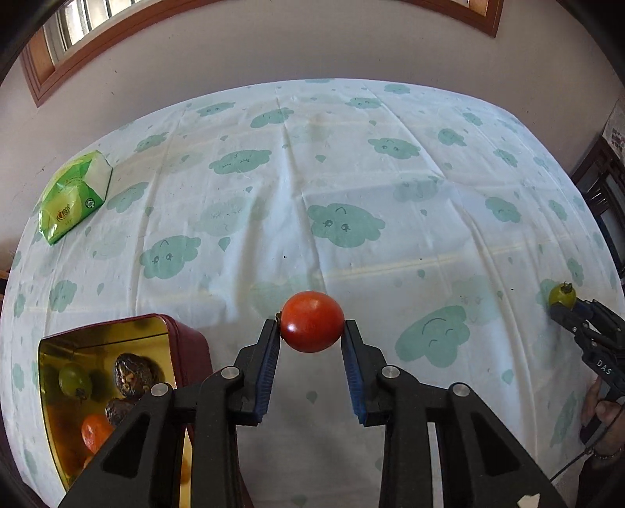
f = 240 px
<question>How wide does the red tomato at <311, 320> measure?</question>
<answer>29 mm</answer>
